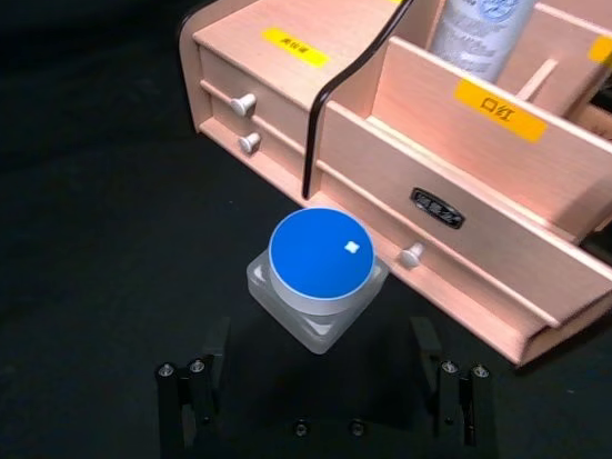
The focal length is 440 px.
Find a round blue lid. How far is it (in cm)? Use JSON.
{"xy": [320, 247], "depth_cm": 22.2}
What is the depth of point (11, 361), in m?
0.233
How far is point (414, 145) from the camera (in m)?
0.285
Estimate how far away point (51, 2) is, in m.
0.444
